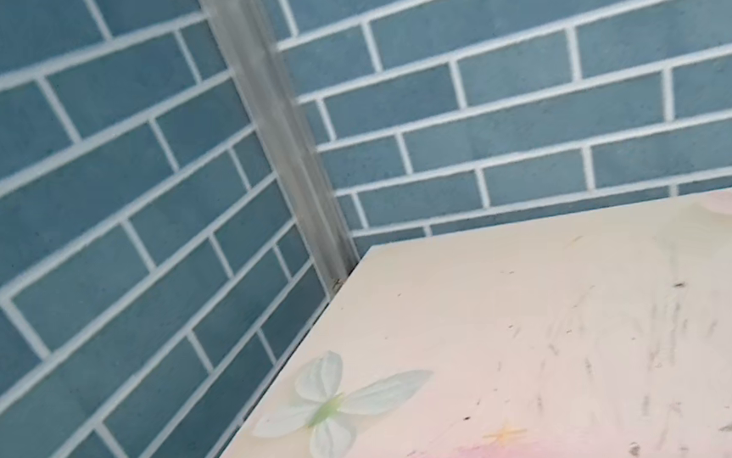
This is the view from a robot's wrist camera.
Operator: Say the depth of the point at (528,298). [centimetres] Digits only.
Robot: 38.2
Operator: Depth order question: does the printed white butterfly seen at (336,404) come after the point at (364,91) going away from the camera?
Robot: No
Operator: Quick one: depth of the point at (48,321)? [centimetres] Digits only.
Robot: 34.7
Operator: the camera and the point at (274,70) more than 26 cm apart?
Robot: Yes
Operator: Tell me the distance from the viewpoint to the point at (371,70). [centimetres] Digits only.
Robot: 51.2
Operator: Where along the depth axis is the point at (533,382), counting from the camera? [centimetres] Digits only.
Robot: 30.6
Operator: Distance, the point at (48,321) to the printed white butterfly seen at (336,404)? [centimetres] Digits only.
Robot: 16.7
